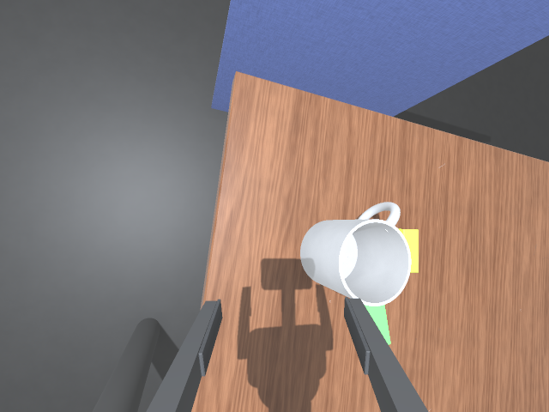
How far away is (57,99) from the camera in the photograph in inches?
39.78

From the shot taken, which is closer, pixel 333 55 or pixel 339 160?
pixel 339 160

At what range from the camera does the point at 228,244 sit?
301 millimetres

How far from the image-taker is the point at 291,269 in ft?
1.054

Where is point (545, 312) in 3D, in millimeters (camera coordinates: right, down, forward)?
(458, 180, 452)

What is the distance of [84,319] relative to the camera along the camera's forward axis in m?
0.995

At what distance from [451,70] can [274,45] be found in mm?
504

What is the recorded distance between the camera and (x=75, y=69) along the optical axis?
103.5 centimetres

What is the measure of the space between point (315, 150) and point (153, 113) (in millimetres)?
997

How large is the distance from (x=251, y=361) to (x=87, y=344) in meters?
1.020

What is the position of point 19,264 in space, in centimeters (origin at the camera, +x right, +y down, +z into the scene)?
(-90.1, 20.7, 94.7)

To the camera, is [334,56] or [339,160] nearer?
[339,160]

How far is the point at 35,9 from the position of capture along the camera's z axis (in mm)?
1007

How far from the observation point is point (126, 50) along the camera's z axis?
3.585 ft

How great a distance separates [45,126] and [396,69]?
4.019ft

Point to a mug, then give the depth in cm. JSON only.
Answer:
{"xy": [364, 256], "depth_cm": 33.2}

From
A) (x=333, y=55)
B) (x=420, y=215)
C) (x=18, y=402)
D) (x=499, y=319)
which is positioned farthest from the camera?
(x=18, y=402)

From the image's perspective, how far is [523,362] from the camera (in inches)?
16.91
